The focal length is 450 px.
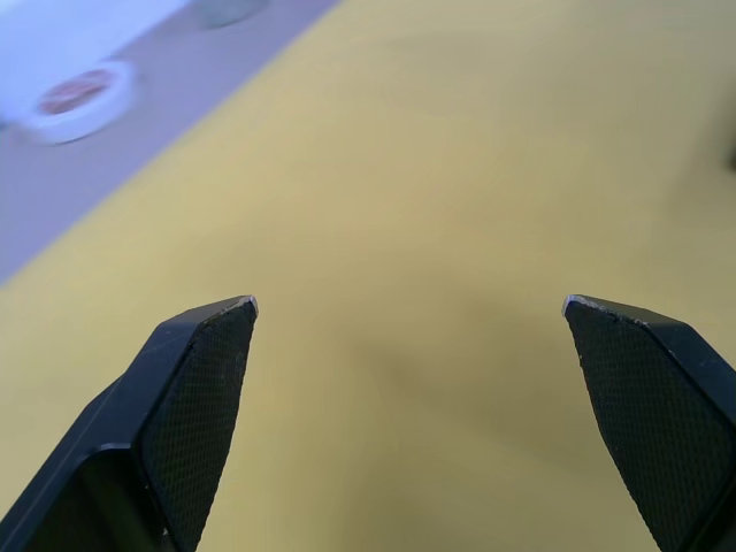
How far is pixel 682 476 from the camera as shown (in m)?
0.064

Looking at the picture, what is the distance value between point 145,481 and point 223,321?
31 millimetres

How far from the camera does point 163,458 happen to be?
6.0cm

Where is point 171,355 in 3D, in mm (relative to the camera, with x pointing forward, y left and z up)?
(66, 29, -12)

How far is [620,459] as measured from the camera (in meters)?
0.080

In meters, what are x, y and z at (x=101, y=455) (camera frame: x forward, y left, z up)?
(0.054, 0.033, -0.022)

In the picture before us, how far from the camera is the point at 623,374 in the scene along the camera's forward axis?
79mm

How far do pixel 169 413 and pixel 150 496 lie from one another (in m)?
0.010

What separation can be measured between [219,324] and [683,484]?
7.6 centimetres

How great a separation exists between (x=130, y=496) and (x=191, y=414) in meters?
0.013

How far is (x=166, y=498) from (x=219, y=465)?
1.8 centimetres

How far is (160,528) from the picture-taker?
0.197 ft

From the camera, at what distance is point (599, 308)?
8.9cm

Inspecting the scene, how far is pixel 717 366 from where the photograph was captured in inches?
2.56

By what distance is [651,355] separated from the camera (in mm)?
71

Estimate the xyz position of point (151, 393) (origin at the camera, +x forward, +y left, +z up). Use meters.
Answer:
(0.061, 0.029, -0.016)

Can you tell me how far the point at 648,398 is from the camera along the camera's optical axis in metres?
0.072
